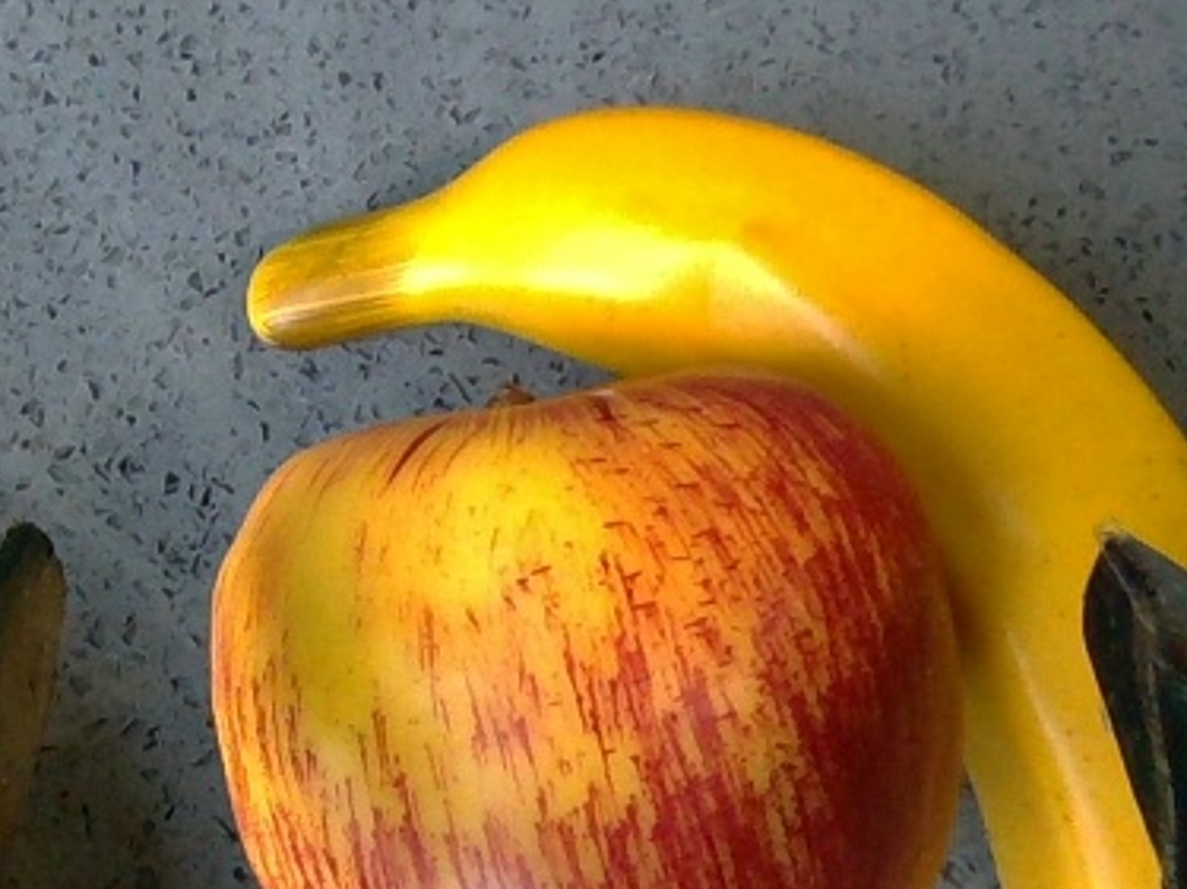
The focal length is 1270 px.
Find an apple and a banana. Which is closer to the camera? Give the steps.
Apple: pixel (587, 669), depth ≈ 9.7 cm
Banana: pixel (621, 238), depth ≈ 16.1 cm
Depths: 9.7 < 16.1
Answer: apple
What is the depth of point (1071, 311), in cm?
14.9
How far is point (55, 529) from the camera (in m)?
0.179
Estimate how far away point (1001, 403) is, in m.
0.142
